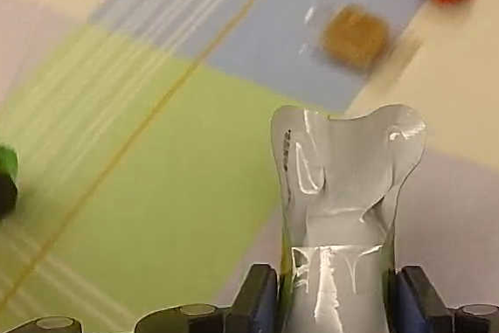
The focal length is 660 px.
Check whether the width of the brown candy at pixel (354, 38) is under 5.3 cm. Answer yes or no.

Yes.

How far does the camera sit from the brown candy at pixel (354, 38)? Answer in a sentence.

Relative to the camera, the brown candy at pixel (354, 38) sits at a depth of 24.8 cm.

